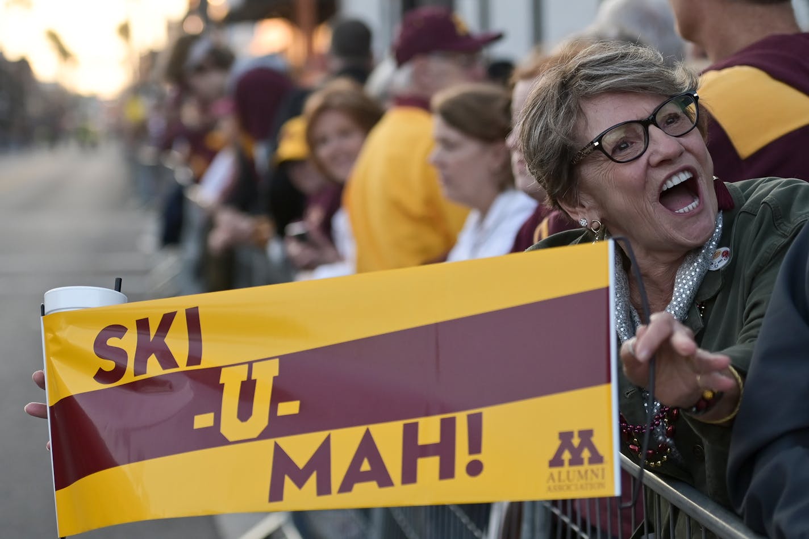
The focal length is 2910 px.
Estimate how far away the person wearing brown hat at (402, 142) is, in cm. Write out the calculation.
Edge pixels: (447, 9), (357, 272)
Actual size ≈ 40.2 cm
Size in the image = √((447 - 357)² + (272 - 9)²) = 278 px
Distance from the camera = focal length · actual size / size in the image = 2910 · 40.2 / 278 = 420.8 cm
